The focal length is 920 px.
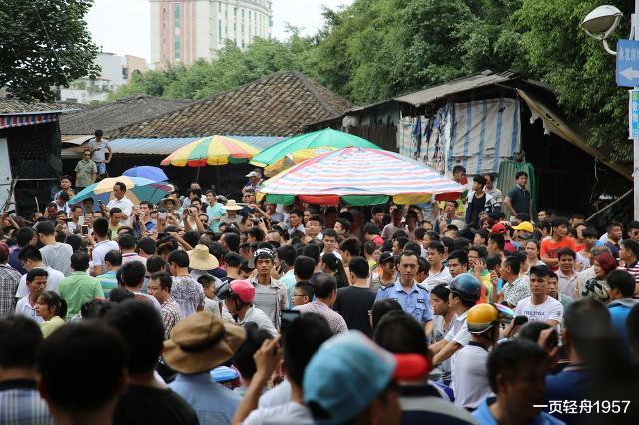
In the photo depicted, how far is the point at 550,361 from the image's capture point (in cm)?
452

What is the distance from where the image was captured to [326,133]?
1859 centimetres

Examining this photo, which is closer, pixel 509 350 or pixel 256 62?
pixel 509 350

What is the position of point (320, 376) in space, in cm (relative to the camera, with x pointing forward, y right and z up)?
(243, 0, -43)

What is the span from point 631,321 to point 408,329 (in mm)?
1215

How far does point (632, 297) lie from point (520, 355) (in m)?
3.14

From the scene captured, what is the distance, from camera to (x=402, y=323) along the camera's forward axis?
3928mm

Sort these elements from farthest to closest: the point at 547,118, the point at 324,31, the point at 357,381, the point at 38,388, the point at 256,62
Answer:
the point at 256,62 → the point at 324,31 → the point at 547,118 → the point at 38,388 → the point at 357,381

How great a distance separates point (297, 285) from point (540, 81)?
37.3 feet

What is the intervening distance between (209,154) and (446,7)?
892cm

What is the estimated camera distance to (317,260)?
9.58 meters

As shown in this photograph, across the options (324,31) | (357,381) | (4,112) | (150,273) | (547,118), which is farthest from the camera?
(324,31)

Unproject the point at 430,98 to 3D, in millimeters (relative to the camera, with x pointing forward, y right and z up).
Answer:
(17797, 2154, 2212)

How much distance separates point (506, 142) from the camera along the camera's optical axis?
17.5 meters

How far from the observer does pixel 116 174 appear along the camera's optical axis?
30547mm

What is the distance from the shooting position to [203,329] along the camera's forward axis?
4270mm

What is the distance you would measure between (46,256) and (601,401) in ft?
30.7

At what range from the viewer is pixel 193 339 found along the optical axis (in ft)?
14.0

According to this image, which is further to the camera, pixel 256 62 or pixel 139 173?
pixel 256 62

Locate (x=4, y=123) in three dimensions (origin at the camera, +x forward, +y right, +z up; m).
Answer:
(19.08, -6.53, 1.85)

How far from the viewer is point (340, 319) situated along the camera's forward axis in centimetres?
708

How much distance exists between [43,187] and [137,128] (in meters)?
9.98

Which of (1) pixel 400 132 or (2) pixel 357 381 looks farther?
(1) pixel 400 132
